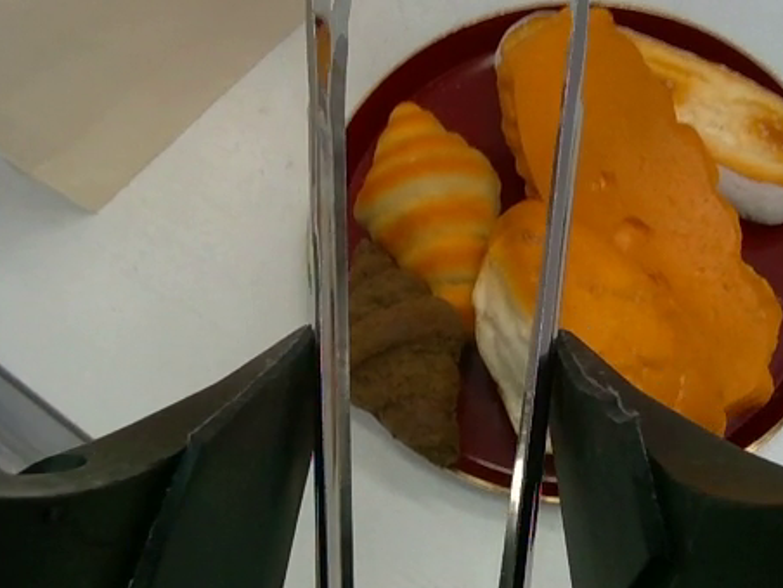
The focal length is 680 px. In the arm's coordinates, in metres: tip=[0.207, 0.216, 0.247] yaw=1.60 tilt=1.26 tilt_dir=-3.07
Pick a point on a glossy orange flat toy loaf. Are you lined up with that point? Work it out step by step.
Glossy orange flat toy loaf: at (653, 193)
Where the gripper would land if lowered vertically: (505, 456)
Offset right in the picture ≈ 0.078 m
Offset up in the picture ≈ 0.118 m
Picture right, in the arm's axes = (cos(yaw), sin(yaw)) = (cos(1.60), sin(1.60)) = (-0.029, 1.000)
Picture up, in the arm's axes = (-sin(yaw), cos(yaw)) = (-1.000, -0.029)
Move = offset right × picture right + offset up × picture up = 0.078 × (-0.029, 1.000) + 0.118 × (-1.000, -0.029) = (-0.120, 0.075) m
Target = tip + move = (0.207, 0.216) + (-0.120, 0.075) = (0.087, 0.291) m
Length of the move = √((-0.120)² + 0.075²) = 0.142 m
Lined up (within 0.02 m)? 0.142 ≥ 0.02, so no
